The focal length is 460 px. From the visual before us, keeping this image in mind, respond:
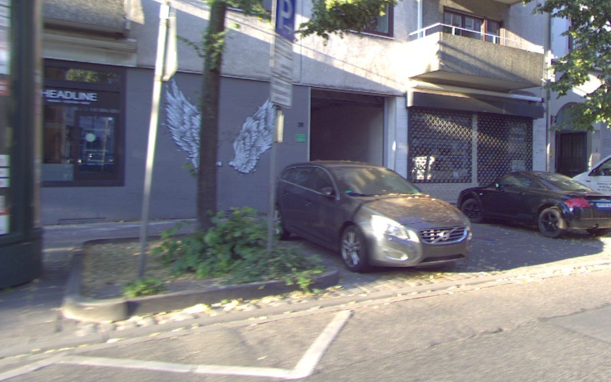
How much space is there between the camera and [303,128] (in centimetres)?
1276

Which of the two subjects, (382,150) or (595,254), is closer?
(595,254)

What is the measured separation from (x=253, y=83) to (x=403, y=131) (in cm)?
497

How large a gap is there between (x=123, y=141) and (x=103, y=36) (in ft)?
7.28

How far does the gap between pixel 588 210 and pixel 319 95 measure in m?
7.65

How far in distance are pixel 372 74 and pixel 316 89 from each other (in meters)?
1.72

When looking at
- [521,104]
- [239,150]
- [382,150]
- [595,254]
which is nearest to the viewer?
[595,254]

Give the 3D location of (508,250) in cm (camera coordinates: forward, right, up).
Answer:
(769, 348, -99)

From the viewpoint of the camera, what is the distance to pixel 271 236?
640cm

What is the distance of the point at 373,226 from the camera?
5.94 metres

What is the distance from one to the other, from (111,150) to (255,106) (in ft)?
11.6

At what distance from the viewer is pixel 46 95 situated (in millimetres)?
10165

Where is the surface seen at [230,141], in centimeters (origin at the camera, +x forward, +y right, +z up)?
(1186, -187, 120)

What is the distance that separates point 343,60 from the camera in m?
13.2

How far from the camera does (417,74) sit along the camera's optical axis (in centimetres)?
1429

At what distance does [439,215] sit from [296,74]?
754 cm

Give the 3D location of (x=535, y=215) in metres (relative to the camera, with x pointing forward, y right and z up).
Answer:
(9.66, 5.01, -0.53)

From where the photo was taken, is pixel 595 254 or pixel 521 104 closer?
pixel 595 254

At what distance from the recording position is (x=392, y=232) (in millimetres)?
6083

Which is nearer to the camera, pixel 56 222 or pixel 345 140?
pixel 56 222

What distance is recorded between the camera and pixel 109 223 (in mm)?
10276

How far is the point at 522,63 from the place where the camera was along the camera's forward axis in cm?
1428

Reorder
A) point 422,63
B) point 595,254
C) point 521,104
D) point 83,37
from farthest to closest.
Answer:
point 521,104 > point 422,63 > point 83,37 > point 595,254
